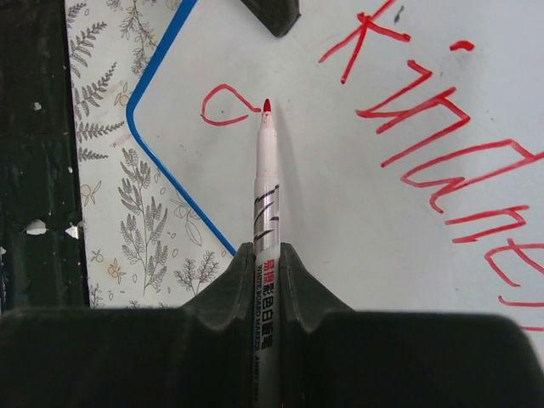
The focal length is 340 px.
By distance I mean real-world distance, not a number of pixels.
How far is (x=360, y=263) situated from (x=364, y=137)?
2.50 inches

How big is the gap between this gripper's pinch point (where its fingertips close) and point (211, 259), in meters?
0.116

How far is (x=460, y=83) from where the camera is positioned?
104 millimetres

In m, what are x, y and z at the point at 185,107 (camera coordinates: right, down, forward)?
(-0.048, -0.056, 0.186)

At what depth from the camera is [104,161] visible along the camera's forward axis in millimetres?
248

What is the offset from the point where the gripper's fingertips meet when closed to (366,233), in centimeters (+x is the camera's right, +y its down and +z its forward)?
(4.4, -0.8, 0.2)

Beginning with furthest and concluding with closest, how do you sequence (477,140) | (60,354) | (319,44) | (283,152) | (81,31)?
(81,31), (283,152), (319,44), (477,140), (60,354)

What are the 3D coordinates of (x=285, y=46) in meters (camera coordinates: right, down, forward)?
(0.005, -0.067, 0.137)

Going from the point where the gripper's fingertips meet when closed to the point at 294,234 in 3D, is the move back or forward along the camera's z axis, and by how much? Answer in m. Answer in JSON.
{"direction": "forward", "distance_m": 0.031}

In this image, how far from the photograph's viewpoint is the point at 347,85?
0.127 meters

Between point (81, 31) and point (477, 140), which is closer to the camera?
point (477, 140)

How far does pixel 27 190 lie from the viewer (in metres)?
0.251

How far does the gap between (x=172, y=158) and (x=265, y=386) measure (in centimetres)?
16.4

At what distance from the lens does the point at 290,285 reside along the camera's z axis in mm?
93

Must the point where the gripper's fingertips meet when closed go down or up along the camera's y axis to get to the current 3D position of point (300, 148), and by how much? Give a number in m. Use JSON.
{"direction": "up", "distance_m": 0.046}

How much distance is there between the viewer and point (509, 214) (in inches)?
4.37

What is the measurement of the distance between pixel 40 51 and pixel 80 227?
0.134 meters

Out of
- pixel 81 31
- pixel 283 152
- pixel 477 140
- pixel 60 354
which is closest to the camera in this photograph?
pixel 60 354

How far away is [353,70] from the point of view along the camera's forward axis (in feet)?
0.406

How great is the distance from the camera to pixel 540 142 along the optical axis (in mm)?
97

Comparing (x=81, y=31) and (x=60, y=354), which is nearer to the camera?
(x=60, y=354)

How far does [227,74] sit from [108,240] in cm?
16.3

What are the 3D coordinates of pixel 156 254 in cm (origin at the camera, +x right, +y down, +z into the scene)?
(-8.8, 3.6, 25.3)

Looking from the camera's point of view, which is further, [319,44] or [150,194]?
[150,194]

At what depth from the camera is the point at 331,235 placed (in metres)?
0.165

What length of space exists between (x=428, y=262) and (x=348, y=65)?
86mm

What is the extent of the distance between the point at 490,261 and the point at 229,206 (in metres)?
0.141
